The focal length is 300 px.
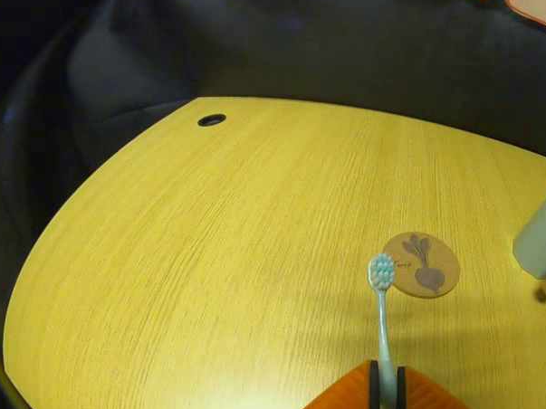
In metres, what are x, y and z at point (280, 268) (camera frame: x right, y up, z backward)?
(0.005, -0.067, -0.268)

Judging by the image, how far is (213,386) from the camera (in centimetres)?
18.5

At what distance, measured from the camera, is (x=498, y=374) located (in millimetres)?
144

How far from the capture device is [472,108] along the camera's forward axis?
0.43 metres

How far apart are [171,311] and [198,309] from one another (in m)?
0.03

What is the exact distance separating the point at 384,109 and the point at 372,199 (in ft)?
0.94

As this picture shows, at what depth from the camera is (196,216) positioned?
0.34 m

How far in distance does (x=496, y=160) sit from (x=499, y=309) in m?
0.34

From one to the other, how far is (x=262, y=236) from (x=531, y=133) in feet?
1.83

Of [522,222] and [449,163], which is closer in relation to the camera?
[522,222]

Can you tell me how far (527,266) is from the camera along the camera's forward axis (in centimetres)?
21.7

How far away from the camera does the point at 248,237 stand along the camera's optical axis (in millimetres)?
303

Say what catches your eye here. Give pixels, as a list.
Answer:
- toothbrush (381, 300)

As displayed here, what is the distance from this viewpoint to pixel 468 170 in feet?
1.23

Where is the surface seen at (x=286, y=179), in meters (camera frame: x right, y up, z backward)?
(0.016, 0.036, -0.374)

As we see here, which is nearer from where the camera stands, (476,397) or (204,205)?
(476,397)

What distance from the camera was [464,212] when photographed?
30.4 cm

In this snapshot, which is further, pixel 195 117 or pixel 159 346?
pixel 195 117
